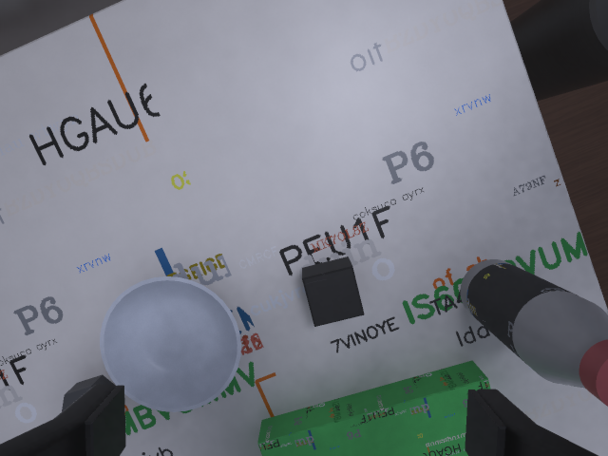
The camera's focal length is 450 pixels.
**Question:** What is the current distance between the fingertips and the block at <332, 292>? Use mm. A rough figure will do. Return JSON.
**Answer:** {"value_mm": 189}

**Question:** What is the current distance between the fingertips and the bottle? Use mm. A rough figure will do. Return JSON.
**Answer:** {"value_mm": 172}

**Question:** What is the current distance between the fingertips and the bowl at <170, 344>? Use mm. A rough figure will do. Return JSON.
**Answer:** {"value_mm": 254}

**Question:** What is the current distance between the fingertips and the box at <382, 419>? Use mm. A rough figure will do. Return JSON.
**Answer:** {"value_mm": 230}

**Question:** What is the current distance between the fingertips and the point at <554, 73>? Use mm. A rough figure will do. Return JSON.
**Answer:** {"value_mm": 385}

**Question:** What is the current distance between the fingertips and the point at <589, 445>? Use mm. A rough figure will do. Return JSON.
**Answer:** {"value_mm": 362}

**Question:** Alignment to the point at <403, 42>, two components please: lateral and vertical. Use mm. A rough figure will do. Return JSON. Positive means right and up.
**Answer:** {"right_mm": 77, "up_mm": 171}

**Question:** how far do the fingers have to go forward to get to the point at <403, 42>
Use mm. A rough figure will do. Return JSON.
**Answer:** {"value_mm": 219}

